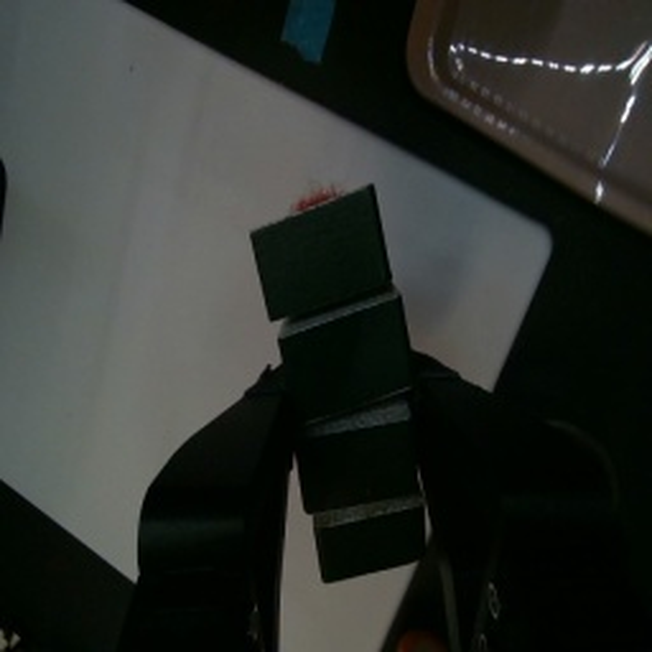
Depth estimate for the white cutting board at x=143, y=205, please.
25.9 centimeters
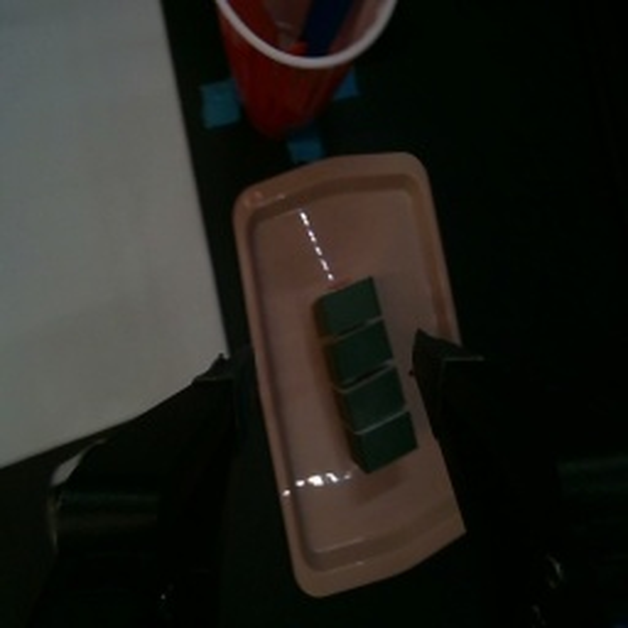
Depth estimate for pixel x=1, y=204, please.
24.7 centimeters
